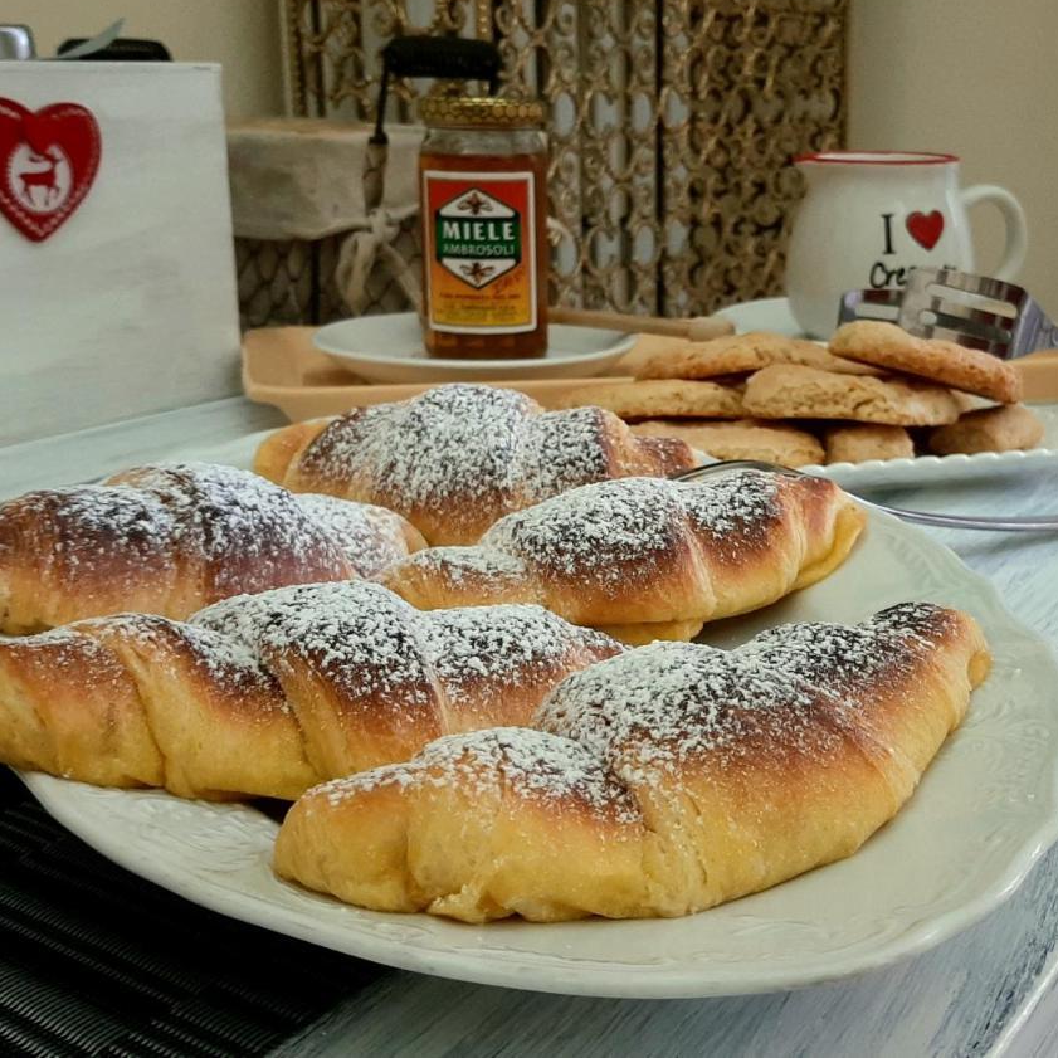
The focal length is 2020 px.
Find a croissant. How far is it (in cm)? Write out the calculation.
Pixel: (656, 778)
Endpoints: (281, 874), (981, 681)
Apparent span = sqrt((981 - 281)^2 + (874 - 681)^2) = 726 px
Physical span ≈ 17.8 cm
Depth = focal length * physical span / apparent span = 2020 * 17.8 / 726 = 49.5 cm
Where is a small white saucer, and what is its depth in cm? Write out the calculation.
Pixel: (414, 365)
Endpoints: (311, 341), (619, 356)
Apparent span = sqrt((619 - 311)^2 + (356 - 341)^2) = 308 px
Physical span ≈ 14.0 cm
Depth = focal length * physical span / apparent span = 2020 * 14.0 / 308 = 91.8 cm
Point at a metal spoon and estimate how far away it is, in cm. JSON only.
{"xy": [945, 520], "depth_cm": 73.3}
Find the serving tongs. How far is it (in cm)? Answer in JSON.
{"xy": [1029, 328], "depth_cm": 90.9}
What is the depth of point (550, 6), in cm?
122.0
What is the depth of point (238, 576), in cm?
58.9
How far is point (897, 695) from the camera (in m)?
0.53
